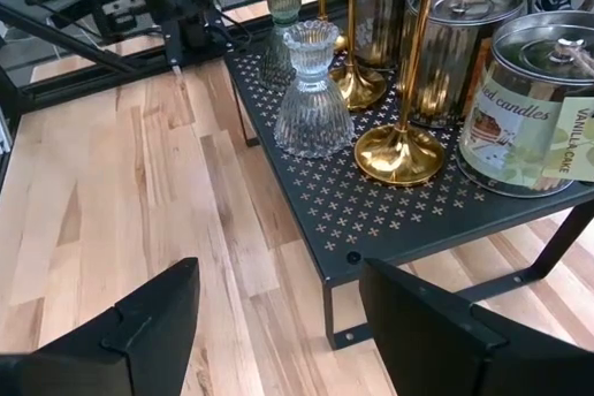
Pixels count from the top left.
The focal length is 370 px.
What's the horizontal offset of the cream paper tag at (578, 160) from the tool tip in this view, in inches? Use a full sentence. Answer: Laterally, the cream paper tag at (578, 160) lies away from the gripper tips by 6.8 inches to the right.
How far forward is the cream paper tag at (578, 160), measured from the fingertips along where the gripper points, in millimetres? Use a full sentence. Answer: Depth-wise, along the approach, the cream paper tag at (578, 160) lies in front of the fingers by 107 millimetres.
